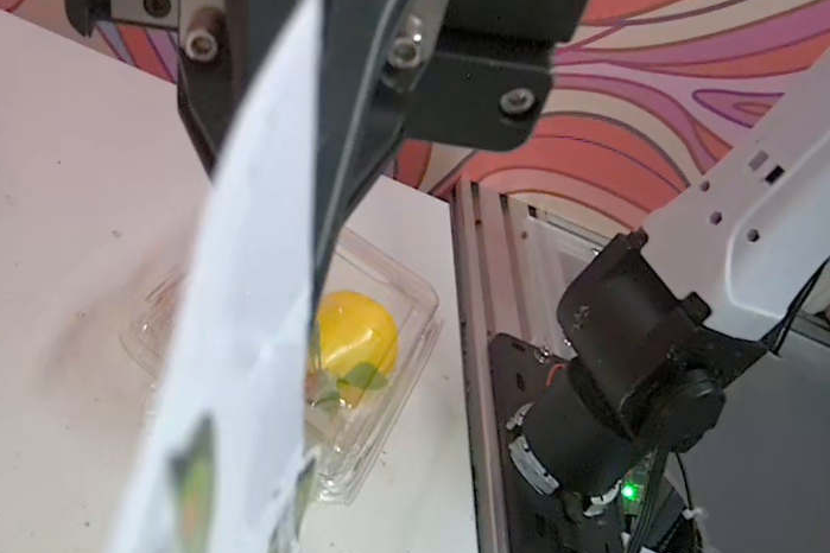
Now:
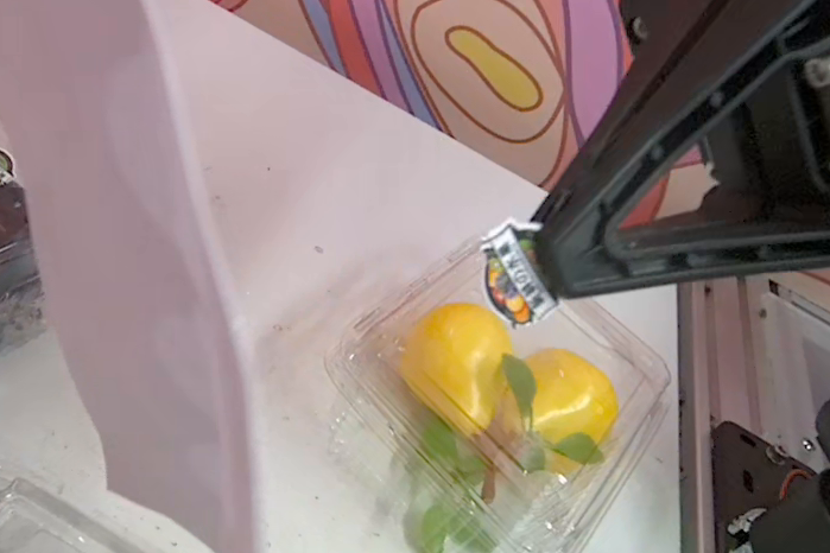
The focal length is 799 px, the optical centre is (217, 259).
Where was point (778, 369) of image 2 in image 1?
[540, 282]
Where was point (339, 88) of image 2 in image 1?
[123, 76]
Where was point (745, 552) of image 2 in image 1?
[520, 443]
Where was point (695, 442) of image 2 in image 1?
[475, 356]
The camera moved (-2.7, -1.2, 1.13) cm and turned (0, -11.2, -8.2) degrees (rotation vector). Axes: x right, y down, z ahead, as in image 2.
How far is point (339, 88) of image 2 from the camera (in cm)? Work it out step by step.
In image 1: (123, 76)
Lens distortion: small, but non-square pixels can throw off triangulation
Estimated depth ≈ 65.7 cm
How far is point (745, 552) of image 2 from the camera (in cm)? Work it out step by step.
In image 1: (520, 443)
Lens distortion: small, but non-square pixels can throw off triangulation
Estimated depth ≈ 42.7 cm
